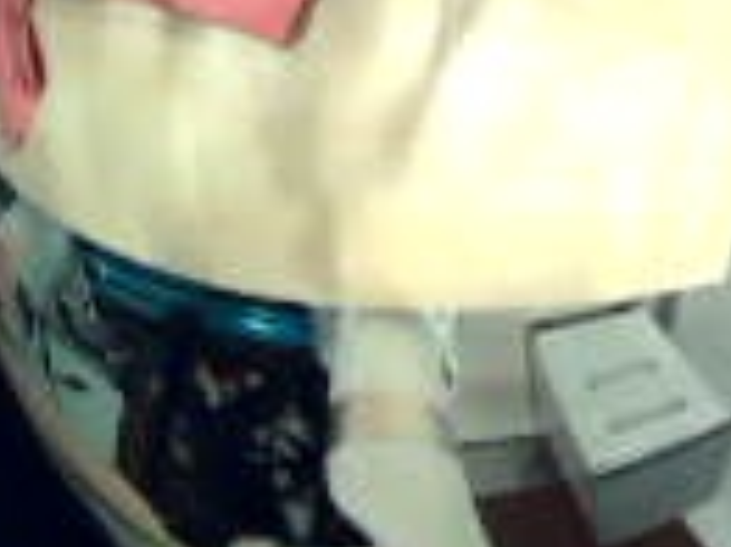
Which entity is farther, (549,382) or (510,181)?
(549,382)

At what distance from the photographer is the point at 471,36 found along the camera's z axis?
264 millimetres

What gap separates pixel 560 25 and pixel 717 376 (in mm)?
1235

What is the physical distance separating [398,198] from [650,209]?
0.213 metres

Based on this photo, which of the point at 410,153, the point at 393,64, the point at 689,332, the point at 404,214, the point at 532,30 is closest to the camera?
the point at 532,30

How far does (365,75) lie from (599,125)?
18.0 cm

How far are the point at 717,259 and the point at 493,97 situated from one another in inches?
11.66

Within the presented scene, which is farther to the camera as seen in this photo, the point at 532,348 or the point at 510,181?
the point at 532,348

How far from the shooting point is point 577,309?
49.48 inches

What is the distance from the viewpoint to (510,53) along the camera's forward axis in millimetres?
265

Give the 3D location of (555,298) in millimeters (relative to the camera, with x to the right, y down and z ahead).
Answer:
(161, 29, 386)

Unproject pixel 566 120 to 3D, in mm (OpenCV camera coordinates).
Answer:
(141, -109, 286)

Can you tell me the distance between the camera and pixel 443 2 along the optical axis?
255mm

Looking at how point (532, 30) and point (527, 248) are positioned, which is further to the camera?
point (527, 248)

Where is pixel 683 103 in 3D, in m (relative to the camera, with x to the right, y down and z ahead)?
(0.244, -0.123, 0.260)

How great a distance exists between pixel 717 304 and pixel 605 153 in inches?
38.52

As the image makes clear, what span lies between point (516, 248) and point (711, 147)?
19.8 cm

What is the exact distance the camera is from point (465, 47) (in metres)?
0.269

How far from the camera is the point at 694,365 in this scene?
3.699ft

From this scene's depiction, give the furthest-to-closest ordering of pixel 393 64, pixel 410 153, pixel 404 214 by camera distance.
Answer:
pixel 404 214
pixel 410 153
pixel 393 64

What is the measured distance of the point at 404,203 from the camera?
1.133 ft

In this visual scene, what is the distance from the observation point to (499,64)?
0.271 meters

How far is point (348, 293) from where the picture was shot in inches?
15.80
